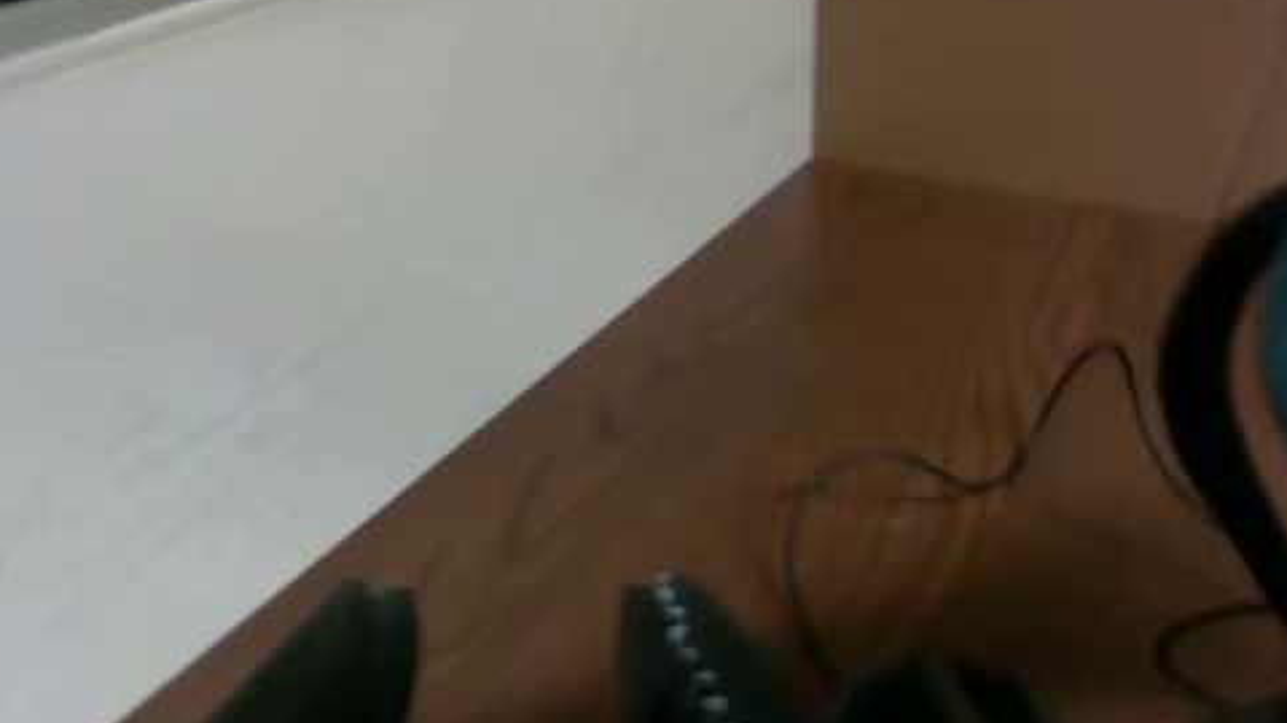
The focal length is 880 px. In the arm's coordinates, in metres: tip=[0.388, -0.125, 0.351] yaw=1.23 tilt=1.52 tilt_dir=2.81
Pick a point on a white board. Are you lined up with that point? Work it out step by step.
White board: pixel (248, 288)
Going straight down, the gripper lands: below the image
Offset right in the image ≈ -0.181 m
Offset up in the image ≈ 0.387 m
Image right, in the arm's axes = (cos(yaw), sin(yaw)) = (cos(1.23), sin(1.23)) = (0.334, 0.942)
Image up, in the arm's axes = (-sin(yaw), cos(yaw)) = (-0.942, 0.334)
Move = offset right * image right + offset up * image up = -0.181 * (0.334, 0.942) + 0.387 * (-0.942, 0.334) = (-0.425, -0.041) m
Goal = tip + move = (0.388, -0.125) + (-0.425, -0.041) = (-0.037, -0.166) m
Length of the move = sqrt((-0.425)^2 + (-0.041)^2) = 0.427 m
Lined up (within 0.02 m)? 0.427 >= 0.02, so no
